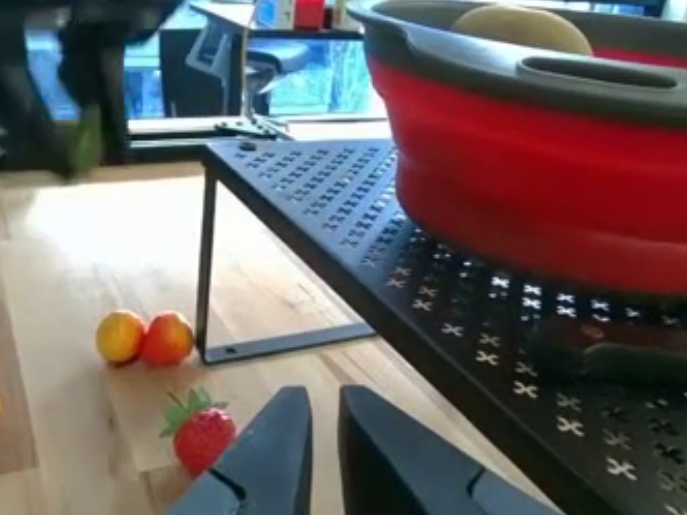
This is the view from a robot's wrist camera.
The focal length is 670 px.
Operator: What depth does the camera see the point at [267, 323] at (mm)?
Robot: 458 millimetres
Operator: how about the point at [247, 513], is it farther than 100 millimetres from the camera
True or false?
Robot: false
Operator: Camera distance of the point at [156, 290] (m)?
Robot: 0.482 metres
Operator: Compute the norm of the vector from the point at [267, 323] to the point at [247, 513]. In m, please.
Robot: 0.398 metres
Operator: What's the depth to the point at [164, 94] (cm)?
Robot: 346.4 centimetres
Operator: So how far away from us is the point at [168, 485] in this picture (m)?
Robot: 0.308 metres
